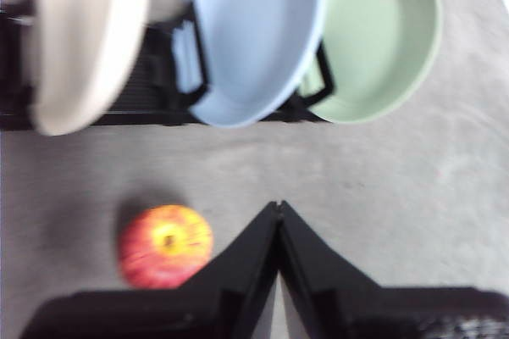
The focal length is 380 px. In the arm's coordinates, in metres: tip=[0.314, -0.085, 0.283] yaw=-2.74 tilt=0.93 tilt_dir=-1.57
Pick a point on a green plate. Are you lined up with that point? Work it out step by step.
Green plate: pixel (383, 27)
Going straight down, the gripper lands at: (135, 297)
Offset right in the image ~ 0.208 m
Offset up in the image ~ 0.287 m
Image right, in the arm's axes = (cos(yaw), sin(yaw)) = (cos(-2.74), sin(-2.74)) = (-0.920, -0.391)
Image up, in the arm's axes = (-sin(yaw), cos(yaw)) = (0.391, -0.920)
Move = offset right * image right + offset up * image up = 0.208 * (-0.920, -0.391) + 0.287 * (0.391, -0.920) = (-0.079, -0.345) m
New position = tip + move = (0.314, -0.085) + (-0.079, -0.345) = (0.235, -0.430) m
Distance to move = sqrt((-0.079)**2 + (-0.345)**2) = 0.354 m
Lined up (within 0.02 m)? 0.354 >= 0.02, so no
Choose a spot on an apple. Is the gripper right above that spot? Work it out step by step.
Apple: pixel (166, 243)
Going straight down, the gripper lands at: (135, 297)
Offset right in the image ~ 0.007 m
Offset up in the image ~ 0.035 m
Image right, in the arm's axes = (cos(yaw), sin(yaw)) = (cos(-2.74), sin(-2.74)) = (-0.920, -0.391)
Image up, in the arm's axes = (-sin(yaw), cos(yaw)) = (0.391, -0.920)
Move = offset right * image right + offset up * image up = 0.007 * (-0.920, -0.391) + 0.035 * (0.391, -0.920) = (0.007, -0.035) m
New position = tip + move = (0.314, -0.085) + (0.007, -0.035) = (0.321, -0.120) m
Distance to move = sqrt(0.007**2 + (-0.035)**2) = 0.036 m
Lined up (within 0.02 m)? 0.036 >= 0.02, so no
